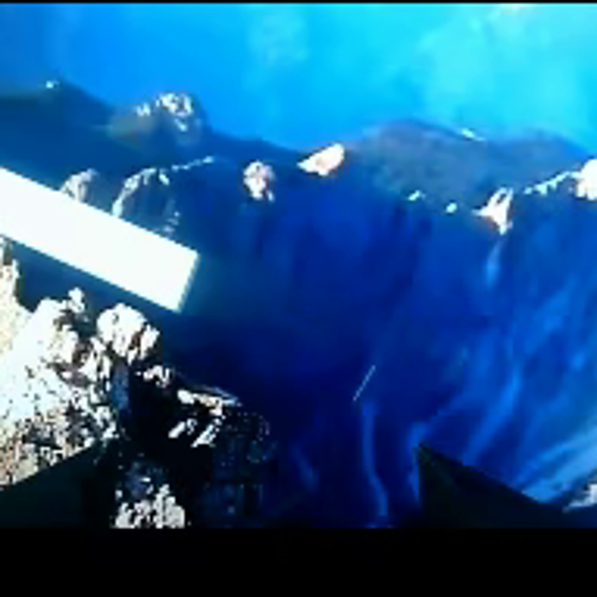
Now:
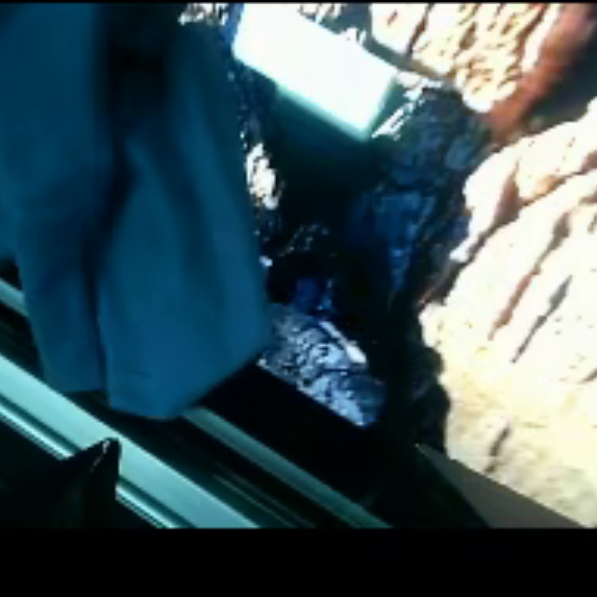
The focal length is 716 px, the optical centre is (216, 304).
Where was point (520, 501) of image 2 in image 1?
on the gripper
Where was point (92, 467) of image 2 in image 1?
on the gripper
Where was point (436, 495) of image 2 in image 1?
on the gripper
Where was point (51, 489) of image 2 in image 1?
on the gripper
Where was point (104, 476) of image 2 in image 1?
on the gripper
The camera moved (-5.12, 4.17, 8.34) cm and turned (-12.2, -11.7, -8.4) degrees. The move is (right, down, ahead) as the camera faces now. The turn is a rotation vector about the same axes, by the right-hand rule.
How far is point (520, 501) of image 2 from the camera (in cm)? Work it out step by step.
Match in image 1: it moves with the camera, so can't triangulate
Estimated depth ≈ 12.5 cm
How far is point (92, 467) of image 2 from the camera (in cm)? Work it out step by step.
Match in image 1: it moves with the camera, so can't triangulate
Estimated depth ≈ 14.5 cm
